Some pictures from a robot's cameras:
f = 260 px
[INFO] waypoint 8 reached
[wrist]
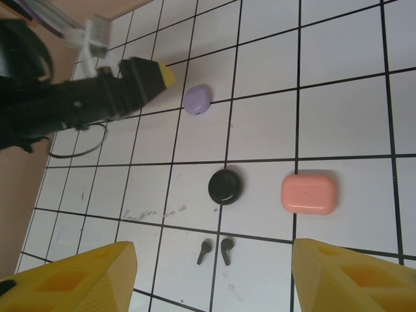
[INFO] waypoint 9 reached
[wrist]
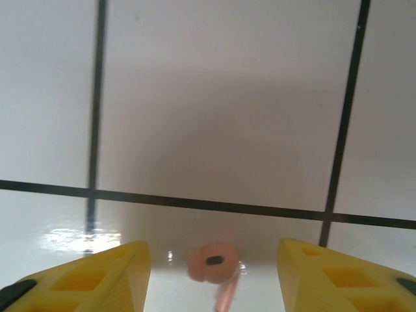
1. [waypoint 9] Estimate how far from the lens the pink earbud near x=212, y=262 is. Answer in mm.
99
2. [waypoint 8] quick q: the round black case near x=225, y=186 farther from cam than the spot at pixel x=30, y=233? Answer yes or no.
No.
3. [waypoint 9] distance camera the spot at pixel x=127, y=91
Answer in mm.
100
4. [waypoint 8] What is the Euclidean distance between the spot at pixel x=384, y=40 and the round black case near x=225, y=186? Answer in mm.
263
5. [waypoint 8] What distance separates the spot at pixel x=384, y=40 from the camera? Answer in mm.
306
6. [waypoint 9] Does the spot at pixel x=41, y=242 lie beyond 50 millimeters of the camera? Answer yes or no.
Yes.
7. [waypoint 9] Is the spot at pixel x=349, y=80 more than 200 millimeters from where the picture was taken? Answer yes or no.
No.
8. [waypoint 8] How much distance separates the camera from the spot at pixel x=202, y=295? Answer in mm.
334
